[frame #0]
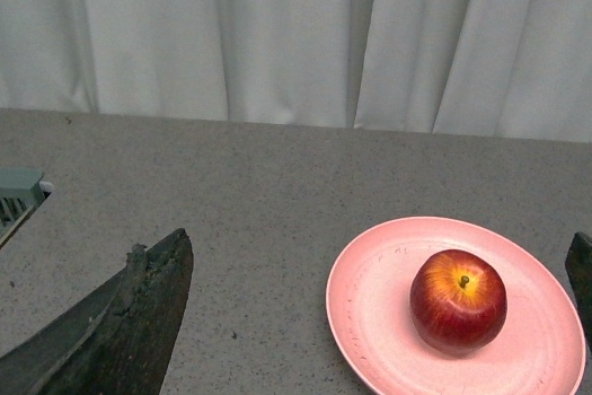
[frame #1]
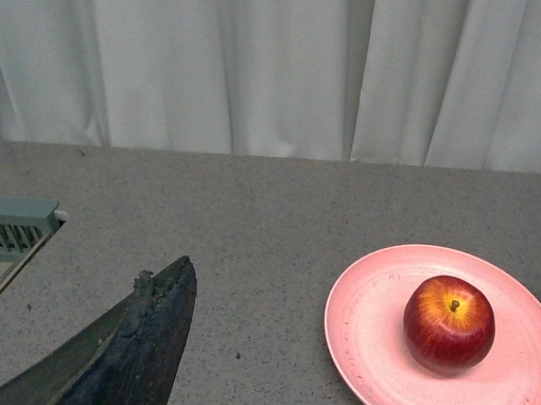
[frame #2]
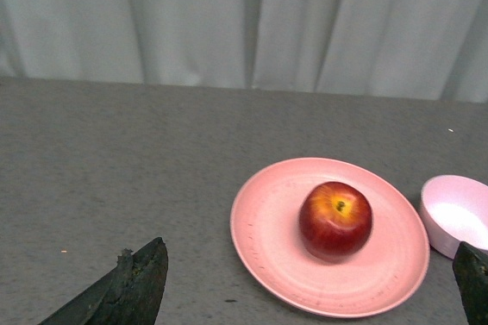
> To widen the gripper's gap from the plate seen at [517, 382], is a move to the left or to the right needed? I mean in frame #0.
left
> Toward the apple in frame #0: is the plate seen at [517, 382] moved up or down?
up
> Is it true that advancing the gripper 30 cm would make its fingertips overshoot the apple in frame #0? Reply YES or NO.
YES
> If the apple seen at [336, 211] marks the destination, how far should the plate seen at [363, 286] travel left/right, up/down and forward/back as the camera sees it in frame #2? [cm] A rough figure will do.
left 3, up 8, back 2
